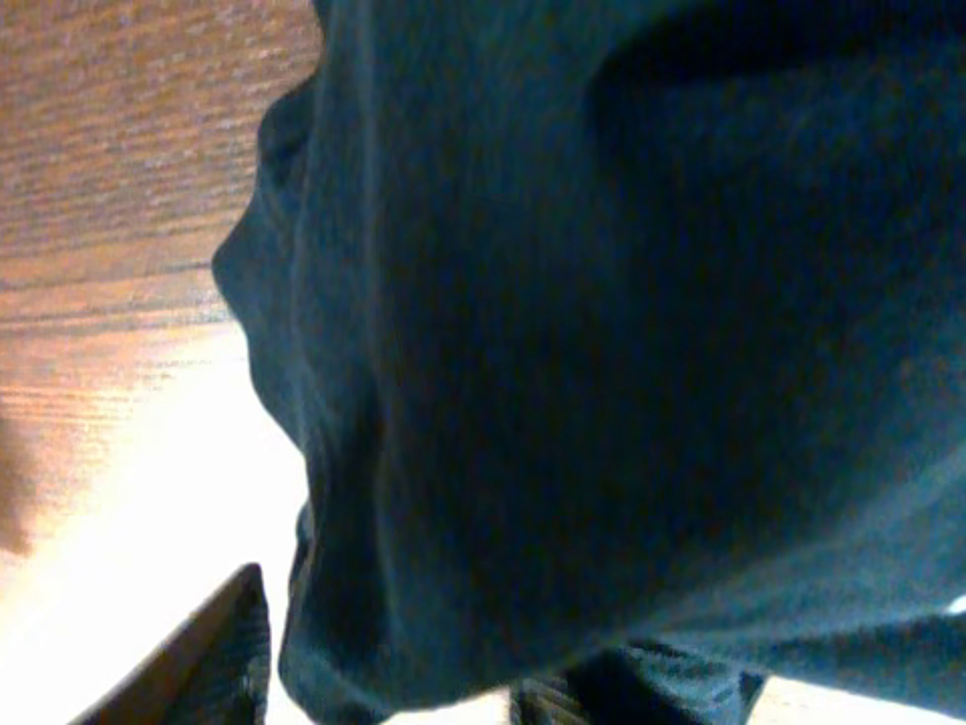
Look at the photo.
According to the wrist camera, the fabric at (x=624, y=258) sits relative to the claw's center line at 5 cm up.
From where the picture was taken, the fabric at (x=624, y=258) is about 8 cm away.
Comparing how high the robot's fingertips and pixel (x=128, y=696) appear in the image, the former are higher.
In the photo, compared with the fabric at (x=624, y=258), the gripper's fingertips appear lower.
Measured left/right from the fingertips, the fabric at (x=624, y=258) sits 3 cm right.
